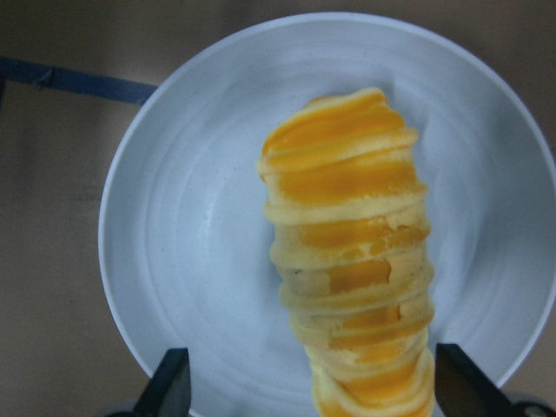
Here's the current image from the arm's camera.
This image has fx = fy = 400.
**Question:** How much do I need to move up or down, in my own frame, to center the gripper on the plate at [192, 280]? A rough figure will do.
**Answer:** 17 millimetres up

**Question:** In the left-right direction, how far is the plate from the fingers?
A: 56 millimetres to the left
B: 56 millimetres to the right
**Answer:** A

